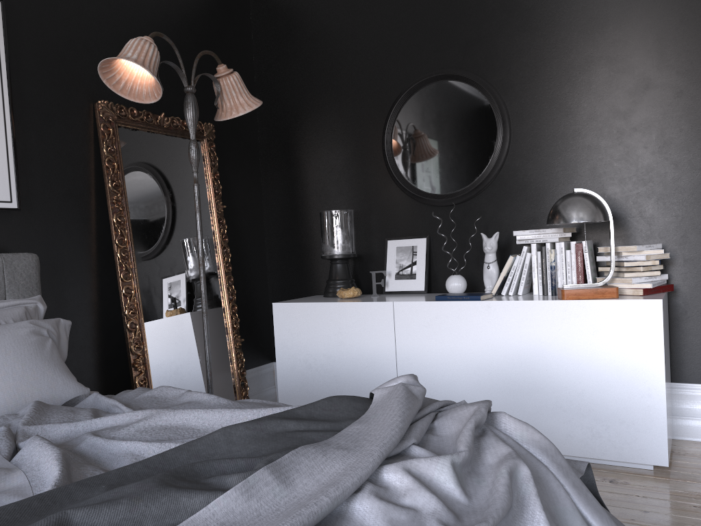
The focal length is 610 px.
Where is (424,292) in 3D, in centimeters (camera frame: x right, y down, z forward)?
(51, 12, 420)

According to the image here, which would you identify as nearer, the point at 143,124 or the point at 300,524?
the point at 300,524

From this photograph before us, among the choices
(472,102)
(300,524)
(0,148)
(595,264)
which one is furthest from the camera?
(472,102)

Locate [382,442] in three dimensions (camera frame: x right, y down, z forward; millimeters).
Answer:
(80, 420, 1526)

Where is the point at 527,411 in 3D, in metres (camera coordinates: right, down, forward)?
(0.98, 0.75, 3.36)

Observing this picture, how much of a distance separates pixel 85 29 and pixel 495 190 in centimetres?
271

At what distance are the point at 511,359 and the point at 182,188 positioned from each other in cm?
241

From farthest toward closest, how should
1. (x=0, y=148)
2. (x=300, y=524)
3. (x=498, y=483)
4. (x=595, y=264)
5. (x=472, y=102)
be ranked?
(x=472, y=102) > (x=595, y=264) > (x=0, y=148) > (x=498, y=483) > (x=300, y=524)

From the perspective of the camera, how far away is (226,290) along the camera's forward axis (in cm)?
435

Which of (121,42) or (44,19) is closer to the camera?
(44,19)

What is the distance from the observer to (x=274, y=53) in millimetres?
4832

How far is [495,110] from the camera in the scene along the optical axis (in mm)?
3950

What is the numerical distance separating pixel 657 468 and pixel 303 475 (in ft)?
8.14

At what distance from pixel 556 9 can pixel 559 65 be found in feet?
1.12

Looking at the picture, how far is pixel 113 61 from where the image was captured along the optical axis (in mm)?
2999

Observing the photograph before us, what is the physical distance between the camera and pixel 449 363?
3566 millimetres

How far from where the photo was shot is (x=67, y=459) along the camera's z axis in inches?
60.8

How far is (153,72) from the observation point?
2.99 m

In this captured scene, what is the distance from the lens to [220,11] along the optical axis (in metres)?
4.61

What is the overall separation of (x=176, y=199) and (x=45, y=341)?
167cm

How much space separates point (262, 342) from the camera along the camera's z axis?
4.93 metres

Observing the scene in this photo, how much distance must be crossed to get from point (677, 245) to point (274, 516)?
314 cm

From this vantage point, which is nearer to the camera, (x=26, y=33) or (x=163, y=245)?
(x=26, y=33)
